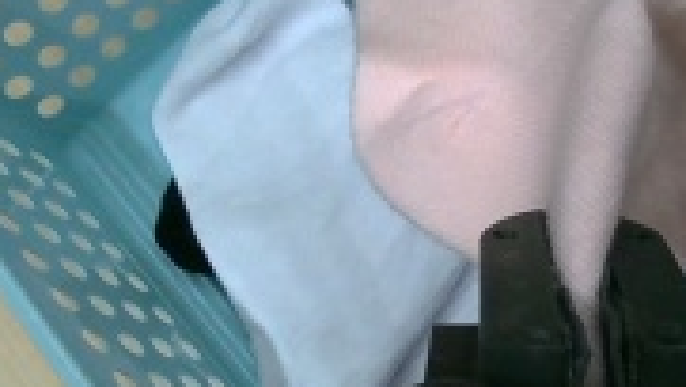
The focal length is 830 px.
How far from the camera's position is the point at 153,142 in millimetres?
318

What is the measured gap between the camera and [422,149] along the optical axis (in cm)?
14.1

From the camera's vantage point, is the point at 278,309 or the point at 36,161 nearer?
the point at 278,309

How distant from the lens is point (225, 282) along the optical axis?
0.905 ft

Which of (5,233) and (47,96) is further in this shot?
(47,96)

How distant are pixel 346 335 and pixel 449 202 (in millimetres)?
120

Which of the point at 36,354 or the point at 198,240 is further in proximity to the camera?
the point at 36,354

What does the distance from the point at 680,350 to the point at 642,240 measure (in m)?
0.03

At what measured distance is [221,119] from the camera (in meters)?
0.30

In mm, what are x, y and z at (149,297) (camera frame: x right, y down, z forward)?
(-61, 34, 279)

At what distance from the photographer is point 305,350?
25.4 cm

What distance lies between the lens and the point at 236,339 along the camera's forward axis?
0.944ft

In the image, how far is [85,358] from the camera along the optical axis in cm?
21.5

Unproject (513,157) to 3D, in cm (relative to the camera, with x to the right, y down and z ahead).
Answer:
(2.7, -0.6, 12.6)

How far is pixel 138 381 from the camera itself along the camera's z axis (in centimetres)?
22.6

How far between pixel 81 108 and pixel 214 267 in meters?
0.09

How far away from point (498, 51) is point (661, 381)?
0.231ft

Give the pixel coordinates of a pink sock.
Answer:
[581,43]
